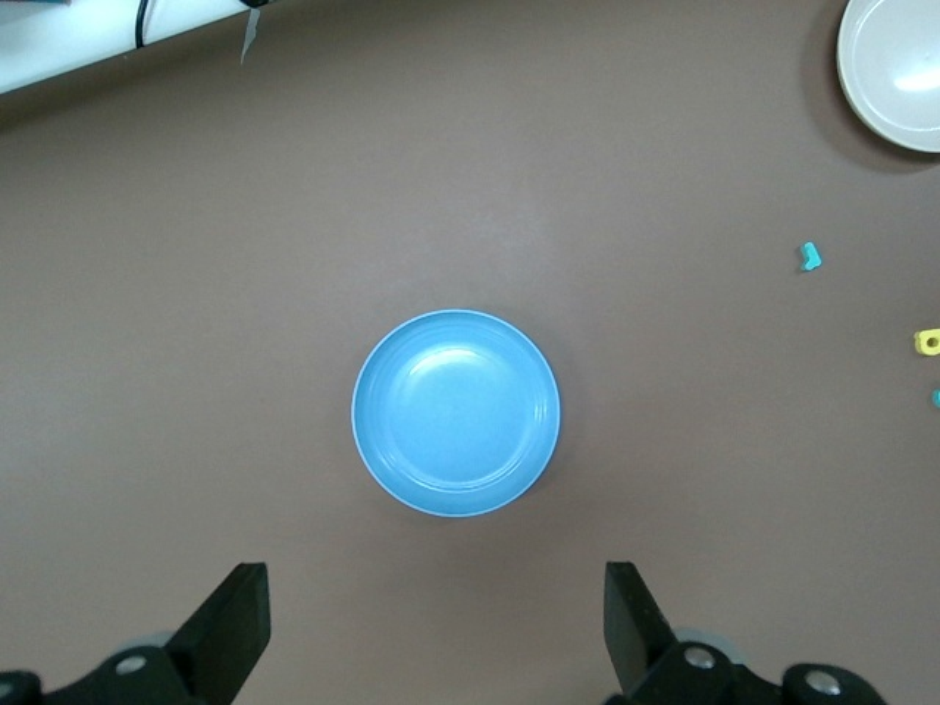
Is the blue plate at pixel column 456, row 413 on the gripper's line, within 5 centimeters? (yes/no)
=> Yes.
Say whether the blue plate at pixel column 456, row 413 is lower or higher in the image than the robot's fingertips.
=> Higher.
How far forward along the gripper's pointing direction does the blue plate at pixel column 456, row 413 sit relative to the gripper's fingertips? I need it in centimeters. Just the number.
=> 39.2
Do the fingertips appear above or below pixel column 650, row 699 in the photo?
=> Above.
